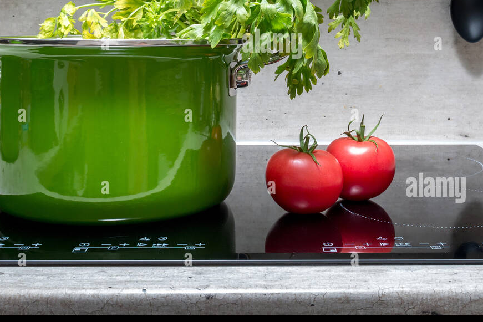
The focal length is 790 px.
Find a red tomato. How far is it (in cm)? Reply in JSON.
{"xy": [304, 180], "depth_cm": 79.3}
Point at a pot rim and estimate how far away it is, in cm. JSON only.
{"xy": [97, 41], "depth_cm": 71.5}
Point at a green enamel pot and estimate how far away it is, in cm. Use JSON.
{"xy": [105, 126], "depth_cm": 74.4}
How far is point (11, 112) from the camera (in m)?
0.762
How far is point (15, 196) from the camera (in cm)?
76.7
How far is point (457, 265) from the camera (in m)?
0.689
